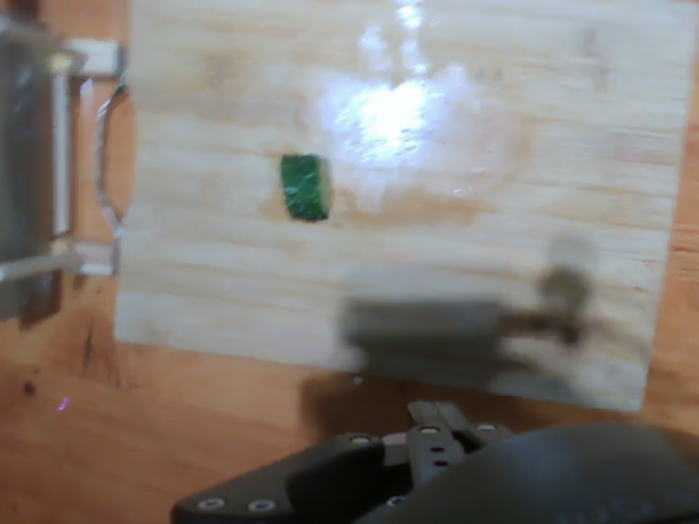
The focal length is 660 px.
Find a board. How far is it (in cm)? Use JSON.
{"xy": [490, 111], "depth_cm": 38.8}
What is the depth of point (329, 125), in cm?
39.9
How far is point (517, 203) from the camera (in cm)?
39.4
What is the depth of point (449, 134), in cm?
39.3
